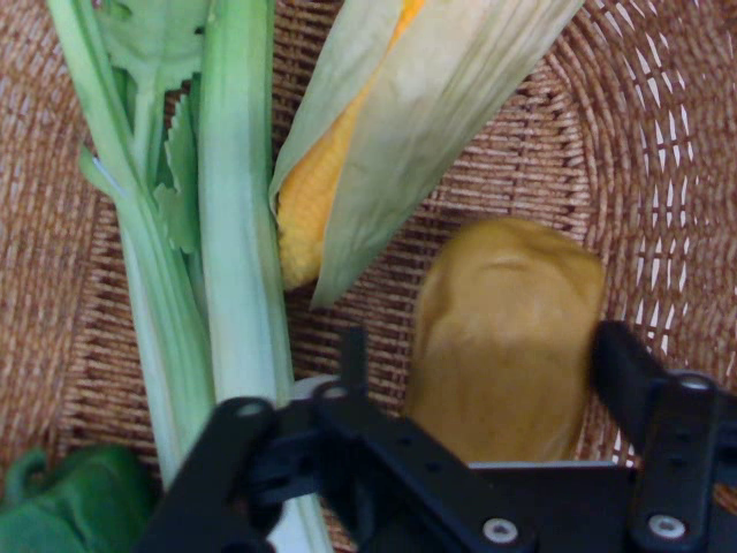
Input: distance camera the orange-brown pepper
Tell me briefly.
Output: I don't see any orange-brown pepper in this image.
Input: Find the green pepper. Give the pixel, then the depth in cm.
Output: (69, 507), 19.5 centimeters
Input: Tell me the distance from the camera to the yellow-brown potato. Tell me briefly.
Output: The yellow-brown potato sits 18.0 centimeters from the camera.
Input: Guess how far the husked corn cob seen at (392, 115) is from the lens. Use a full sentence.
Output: From the lens, the husked corn cob seen at (392, 115) is about 17.0 centimeters away.
